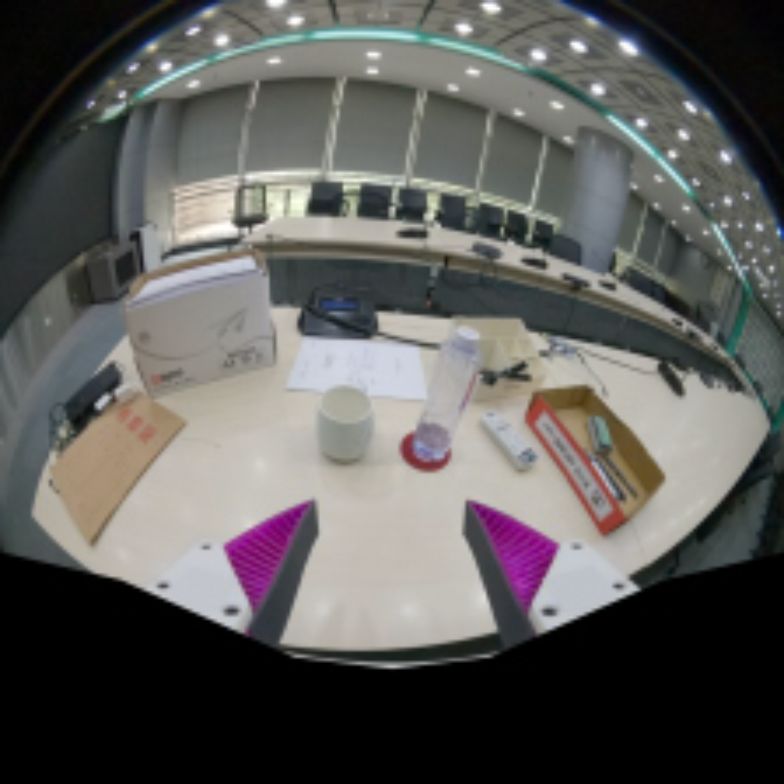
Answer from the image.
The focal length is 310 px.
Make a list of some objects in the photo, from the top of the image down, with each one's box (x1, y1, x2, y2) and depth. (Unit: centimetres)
1. black office chair: [357, 182, 392, 220]; 411.7 cm
2. black office chair: [308, 182, 346, 217]; 390.1 cm
3. black office chair: [231, 182, 270, 231]; 385.4 cm
4. black office chair: [396, 189, 427, 220]; 427.6 cm
5. black office chair: [438, 192, 466, 231]; 432.7 cm
6. black office chair: [472, 203, 504, 238]; 458.1 cm
7. black office chair: [504, 210, 528, 245]; 490.2 cm
8. black office chair: [532, 220, 553, 252]; 515.7 cm
9. black office chair: [546, 234, 581, 266]; 297.2 cm
10. white cardboard box: [126, 248, 276, 396]; 49.0 cm
11. black desk phone: [298, 287, 378, 340]; 80.6 cm
12. clear plastic bottle: [413, 326, 480, 462]; 40.2 cm
13. white paper sheet: [287, 336, 427, 399]; 67.7 cm
14. white ceramic cup: [315, 385, 374, 462]; 51.1 cm
15. red cardboard box: [525, 385, 665, 536]; 54.9 cm
16. white remote control: [483, 413, 539, 469]; 56.9 cm

